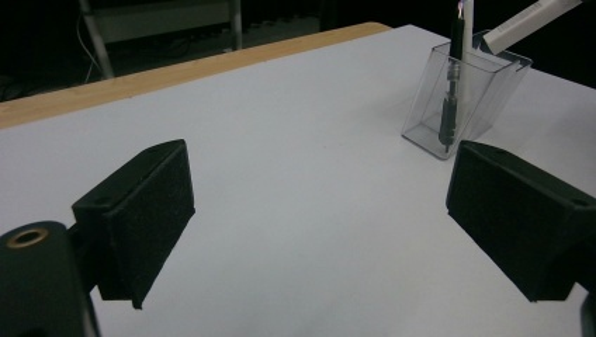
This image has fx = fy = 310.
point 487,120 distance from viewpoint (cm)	34
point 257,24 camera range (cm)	247
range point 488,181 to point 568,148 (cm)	39
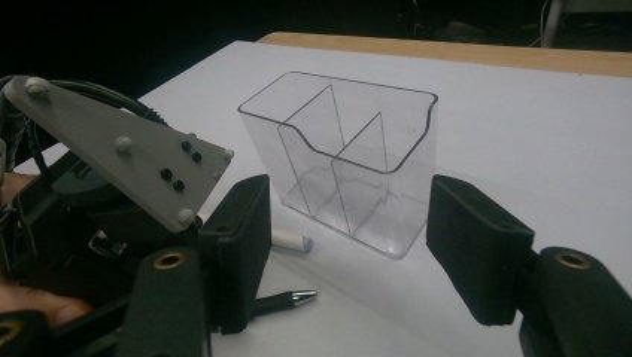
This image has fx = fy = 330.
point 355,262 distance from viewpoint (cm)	24
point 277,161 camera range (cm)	25
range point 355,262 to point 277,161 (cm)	9
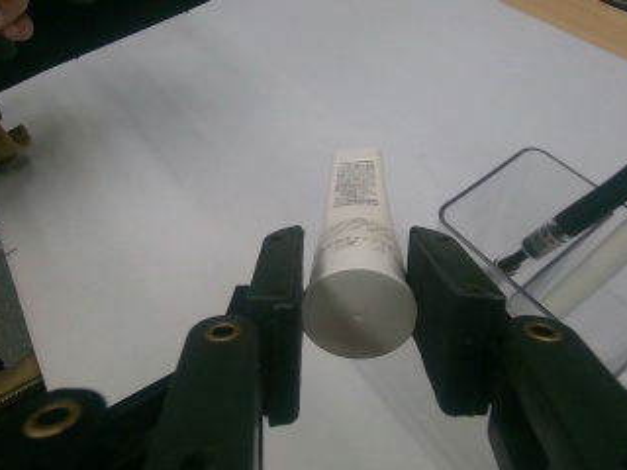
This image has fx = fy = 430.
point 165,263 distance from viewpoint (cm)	29
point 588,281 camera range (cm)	17
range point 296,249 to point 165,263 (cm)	22
